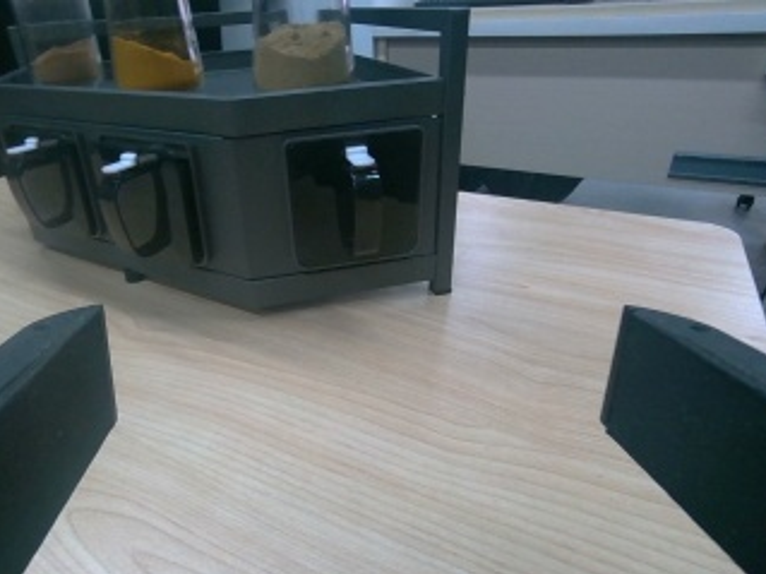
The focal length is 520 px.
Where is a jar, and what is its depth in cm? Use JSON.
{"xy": [303, 56], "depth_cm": 33.0}
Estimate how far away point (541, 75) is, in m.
1.51
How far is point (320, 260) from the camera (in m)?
0.35
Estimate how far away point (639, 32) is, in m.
1.32
